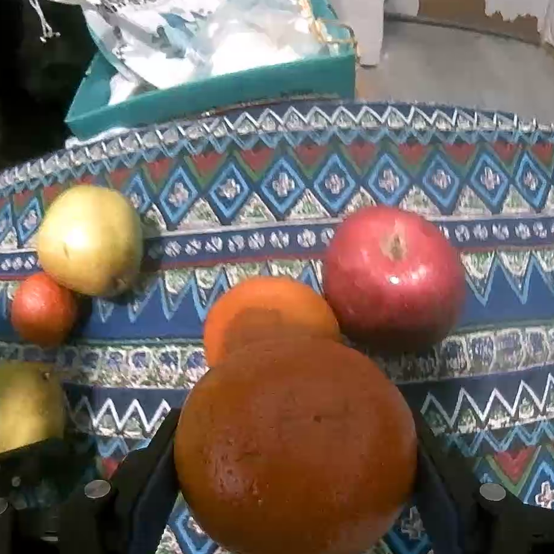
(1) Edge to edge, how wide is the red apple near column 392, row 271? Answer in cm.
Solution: Approximately 6.5 cm
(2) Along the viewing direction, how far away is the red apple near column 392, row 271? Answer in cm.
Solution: Approximately 15.0 cm
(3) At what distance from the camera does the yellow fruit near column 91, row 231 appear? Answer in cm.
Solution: Approximately 17.4 cm
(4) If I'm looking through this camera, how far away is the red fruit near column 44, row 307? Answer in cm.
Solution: Approximately 18.2 cm
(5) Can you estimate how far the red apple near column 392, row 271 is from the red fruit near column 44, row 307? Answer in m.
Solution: Approximately 0.190 m
